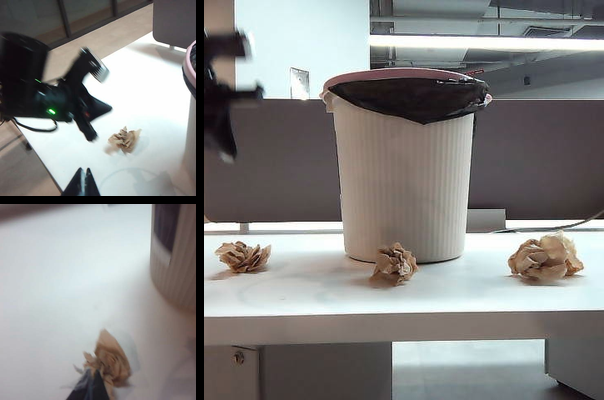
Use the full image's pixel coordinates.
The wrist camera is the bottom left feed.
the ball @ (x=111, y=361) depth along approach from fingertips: 0.10 meters
